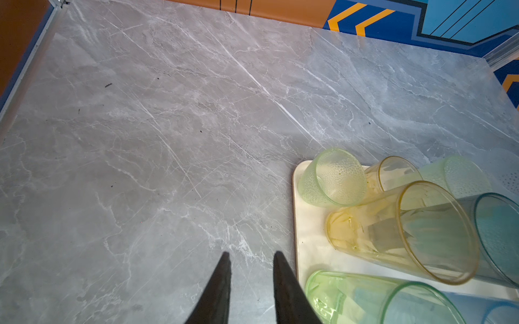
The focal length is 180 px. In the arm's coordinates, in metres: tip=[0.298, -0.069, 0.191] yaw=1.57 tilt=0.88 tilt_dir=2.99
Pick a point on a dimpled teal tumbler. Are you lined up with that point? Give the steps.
Dimpled teal tumbler: pixel (348, 298)
Where the gripper would land, going straight down: (227, 250)
Error right in the image: about 0.111 m
Error up in the image: about -0.038 m
Image right, in the arm's axes = (cos(yaw), sin(yaw)) = (cos(1.57), sin(1.57)) = (0.001, 1.000)
Image up, in the arm's axes = (-sin(yaw), cos(yaw)) = (-1.000, 0.001)
Move = error right * image right + error up * image up = 0.111 * (0.001, 1.000) + (-0.038) * (-1.000, 0.001) = (0.038, 0.111) m
New position = tip + move = (0.298, -0.069) + (0.038, 0.111) = (0.336, 0.042) m
Distance to move = sqrt(0.038^2 + 0.111^2) = 0.117 m
Lined up (within 0.02 m)? 0.117 >= 0.02, so no
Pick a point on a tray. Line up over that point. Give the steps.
Tray: pixel (318, 255)
Where the gripper would land, going straight down: (227, 250)
Error right in the image: about 0.135 m
Error up in the image: about -0.009 m
Image right, in the arm's axes = (cos(yaw), sin(yaw)) = (cos(1.57), sin(1.57)) = (0.001, 1.000)
Image up, in the arm's axes = (-sin(yaw), cos(yaw)) = (-1.000, 0.001)
Move = error right * image right + error up * image up = 0.135 * (0.001, 1.000) + (-0.009) * (-1.000, 0.001) = (0.009, 0.135) m
New position = tip + move = (0.298, -0.069) + (0.009, 0.135) = (0.307, 0.066) m
Distance to move = sqrt(0.009^2 + 0.135^2) = 0.135 m
Lined up to begin with (within 0.02 m)? 0.135 >= 0.02, so no
